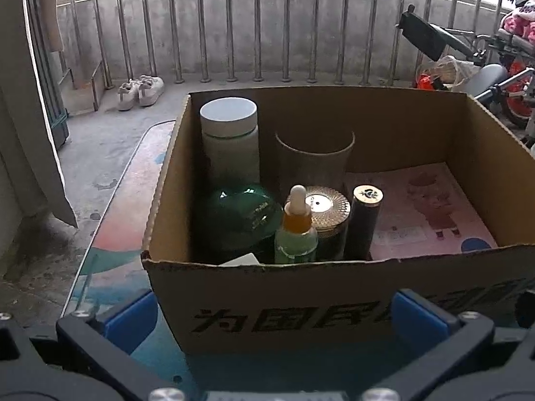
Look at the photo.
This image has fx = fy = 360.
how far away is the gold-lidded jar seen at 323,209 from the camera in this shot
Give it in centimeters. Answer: 30
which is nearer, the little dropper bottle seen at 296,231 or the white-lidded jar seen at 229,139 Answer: little dropper bottle
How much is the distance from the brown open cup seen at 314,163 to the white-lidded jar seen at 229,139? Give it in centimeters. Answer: 8
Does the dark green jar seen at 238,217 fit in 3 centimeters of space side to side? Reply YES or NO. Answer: NO
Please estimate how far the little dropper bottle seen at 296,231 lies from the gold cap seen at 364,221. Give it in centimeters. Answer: 6
